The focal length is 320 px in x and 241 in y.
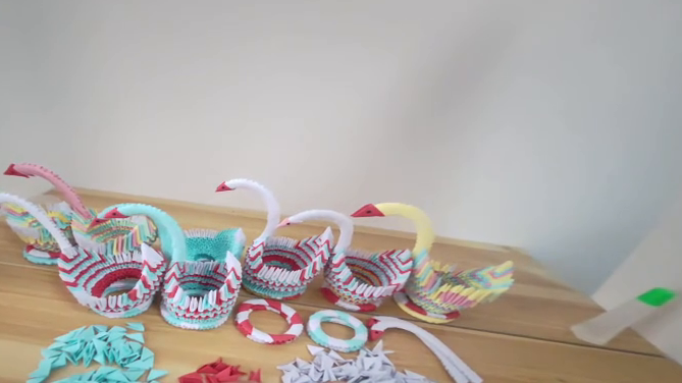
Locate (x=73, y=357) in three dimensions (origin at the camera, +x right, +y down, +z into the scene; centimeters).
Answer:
(-28.7, 23.6, 24.4)

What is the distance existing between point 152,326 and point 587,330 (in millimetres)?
704

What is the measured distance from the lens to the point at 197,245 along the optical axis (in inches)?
19.65

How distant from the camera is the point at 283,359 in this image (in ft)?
1.168

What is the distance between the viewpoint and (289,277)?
0.443 metres

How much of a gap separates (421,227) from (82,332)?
502 millimetres

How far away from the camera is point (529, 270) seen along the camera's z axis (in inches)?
34.39

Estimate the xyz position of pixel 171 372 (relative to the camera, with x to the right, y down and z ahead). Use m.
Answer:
(-0.179, 0.267, 0.279)

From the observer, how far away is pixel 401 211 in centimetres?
51.2

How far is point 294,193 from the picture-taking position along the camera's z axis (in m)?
0.717

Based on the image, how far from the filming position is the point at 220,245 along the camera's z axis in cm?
51.0

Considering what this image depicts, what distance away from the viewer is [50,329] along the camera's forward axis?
0.907ft

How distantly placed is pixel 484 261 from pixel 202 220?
0.649 metres

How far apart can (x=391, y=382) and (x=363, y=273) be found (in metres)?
0.234

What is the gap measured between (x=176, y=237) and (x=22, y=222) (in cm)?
29.5

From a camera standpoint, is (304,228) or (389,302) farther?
(304,228)

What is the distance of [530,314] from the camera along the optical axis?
0.644m

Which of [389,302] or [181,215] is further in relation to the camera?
[181,215]

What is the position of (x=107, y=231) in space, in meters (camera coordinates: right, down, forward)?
(-0.378, 0.071, 0.448)

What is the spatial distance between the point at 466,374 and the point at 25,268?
26.30 inches
